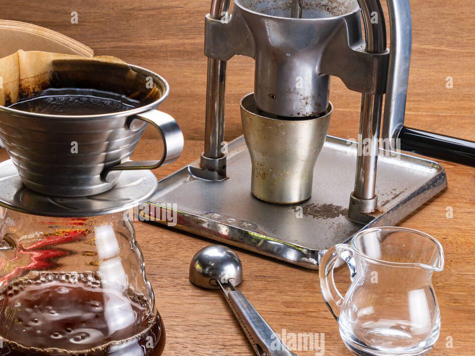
**Question:** Tell me how long the metal drip tray @ [298, 219] is, end to end.
**Answer:** About 23.5 centimeters

**Question:** How far is the glass carafe @ [59, 303] to the paper coffee filter in dripper @ [59, 75]?
**Answer:** About 13.3 centimeters

**Question:** How far is the glass carafe @ [59, 303] from where the picture was taken?
**Answer:** About 68.8 centimeters

